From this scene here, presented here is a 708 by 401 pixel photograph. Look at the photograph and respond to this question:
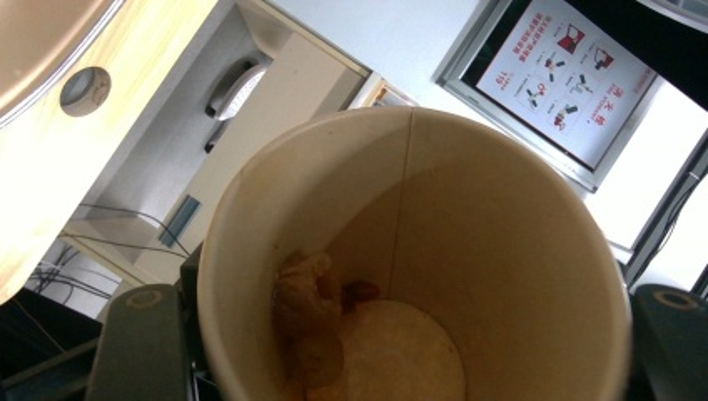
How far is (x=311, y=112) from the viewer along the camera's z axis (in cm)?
144.6

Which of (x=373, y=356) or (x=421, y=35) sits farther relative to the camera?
(x=421, y=35)

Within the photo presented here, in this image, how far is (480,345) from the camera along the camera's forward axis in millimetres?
117

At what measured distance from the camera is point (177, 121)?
1.684 m

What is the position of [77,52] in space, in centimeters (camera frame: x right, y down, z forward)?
(-9.4, -5.0, 12.3)

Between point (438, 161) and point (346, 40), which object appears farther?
point (346, 40)

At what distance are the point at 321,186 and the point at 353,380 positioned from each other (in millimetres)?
69

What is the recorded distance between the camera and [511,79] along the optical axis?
1.454 m

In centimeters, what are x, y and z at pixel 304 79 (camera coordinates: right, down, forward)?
(-19.3, -48.4, 144.9)

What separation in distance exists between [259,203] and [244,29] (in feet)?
6.209

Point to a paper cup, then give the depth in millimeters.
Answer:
(418, 259), 136 millimeters

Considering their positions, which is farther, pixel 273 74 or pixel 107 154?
pixel 273 74

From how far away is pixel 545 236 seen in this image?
84 mm

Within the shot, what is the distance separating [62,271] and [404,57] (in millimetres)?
1731

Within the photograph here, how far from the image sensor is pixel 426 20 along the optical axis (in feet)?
4.759

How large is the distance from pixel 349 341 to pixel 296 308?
0.131 feet

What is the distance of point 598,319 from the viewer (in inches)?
2.63

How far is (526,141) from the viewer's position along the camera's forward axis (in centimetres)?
147.1
